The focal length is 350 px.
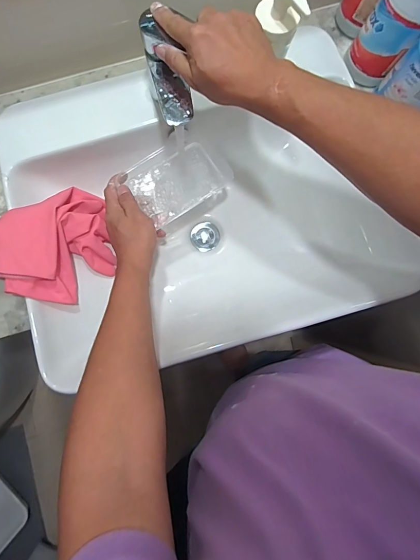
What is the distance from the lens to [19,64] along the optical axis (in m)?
0.542

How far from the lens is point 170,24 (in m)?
0.358

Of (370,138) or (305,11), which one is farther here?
(305,11)

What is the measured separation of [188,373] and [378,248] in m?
0.933

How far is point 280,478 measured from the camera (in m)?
0.308

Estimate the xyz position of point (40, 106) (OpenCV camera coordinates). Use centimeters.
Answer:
(-28.0, -28.7, 52.4)

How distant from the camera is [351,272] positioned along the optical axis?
1.879 feet

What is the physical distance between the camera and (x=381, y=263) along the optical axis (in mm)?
558

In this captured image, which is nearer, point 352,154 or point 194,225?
point 352,154

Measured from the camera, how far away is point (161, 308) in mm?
597

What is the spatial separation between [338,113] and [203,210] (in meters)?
0.342

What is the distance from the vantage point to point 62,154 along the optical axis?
21.01 inches

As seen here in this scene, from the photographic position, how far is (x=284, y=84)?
0.329 m

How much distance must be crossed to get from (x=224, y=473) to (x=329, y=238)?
0.391 meters

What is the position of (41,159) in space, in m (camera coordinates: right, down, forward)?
(-0.267, -0.192, 0.516)

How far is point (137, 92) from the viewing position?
554mm

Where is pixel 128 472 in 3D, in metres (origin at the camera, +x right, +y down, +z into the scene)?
(-0.072, 0.160, 0.324)

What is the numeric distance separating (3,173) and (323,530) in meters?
0.555

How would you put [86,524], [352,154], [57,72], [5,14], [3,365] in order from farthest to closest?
[3,365] → [57,72] → [5,14] → [352,154] → [86,524]

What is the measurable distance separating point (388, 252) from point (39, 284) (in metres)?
0.519

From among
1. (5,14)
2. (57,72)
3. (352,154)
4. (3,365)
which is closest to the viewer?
(352,154)

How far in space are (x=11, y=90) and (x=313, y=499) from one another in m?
0.705
